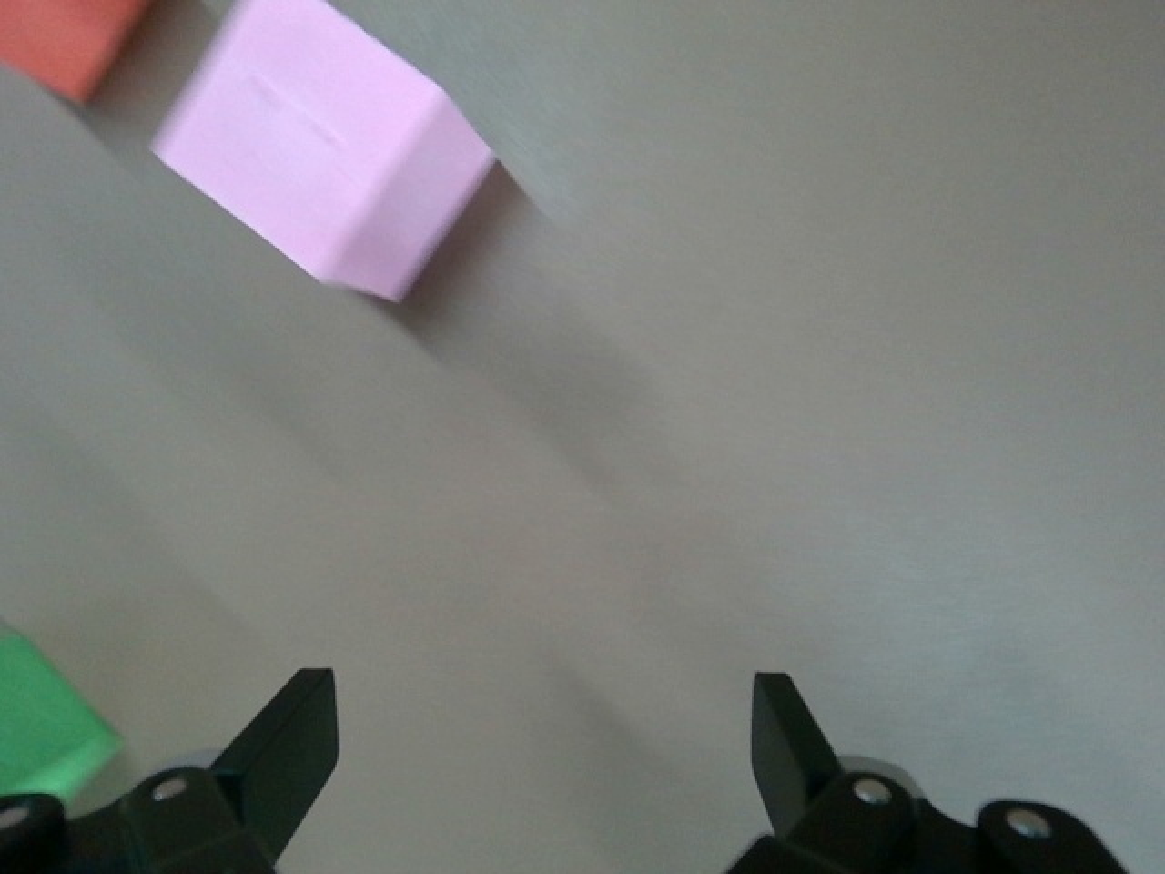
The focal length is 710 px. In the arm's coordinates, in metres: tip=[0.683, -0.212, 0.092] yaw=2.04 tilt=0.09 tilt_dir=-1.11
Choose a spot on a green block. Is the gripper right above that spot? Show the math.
Green block: at (55, 741)
Where the gripper would land: (584, 590)
Gap right in the picture ~ -0.205 m
Gap up in the picture ~ -0.057 m
Picture right, in the arm's axes = (cos(yaw), sin(yaw)) = (cos(2.04), sin(2.04)) = (-0.452, 0.892)
Picture up, in the arm's axes = (-sin(yaw), cos(yaw)) = (-0.892, -0.452)
Move = gap right * picture right + gap up * picture up = -0.205 * (-0.452, 0.892) + (-0.057) * (-0.892, -0.452) = (0.144, -0.157) m
Goal = tip + move = (0.683, -0.212) + (0.144, -0.157) = (0.827, -0.369) m
Length of the move = sqrt(0.144**2 + (-0.157)**2) = 0.213 m
Lined up (within 0.02 m)? 0.213 >= 0.02, so no
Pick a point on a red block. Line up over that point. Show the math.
Red block: at (62, 44)
Where the gripper would land: (584, 590)
Gap right in the picture ~ -0.174 m
Gap up in the picture ~ 0.196 m
Picture right, in the arm's axes = (cos(yaw), sin(yaw)) = (cos(2.04), sin(2.04)) = (-0.452, 0.892)
Picture up, in the arm's axes = (-sin(yaw), cos(yaw)) = (-0.892, -0.452)
Move = gap right * picture right + gap up * picture up = -0.174 * (-0.452, 0.892) + 0.196 * (-0.892, -0.452) = (-0.096, -0.244) m
Goal = tip + move = (0.683, -0.212) + (-0.096, -0.244) = (0.587, -0.456) m
Length of the move = sqrt((-0.096)**2 + (-0.244)**2) = 0.262 m
Lined up before the move (within 0.02 m)? 0.262 >= 0.02, so no
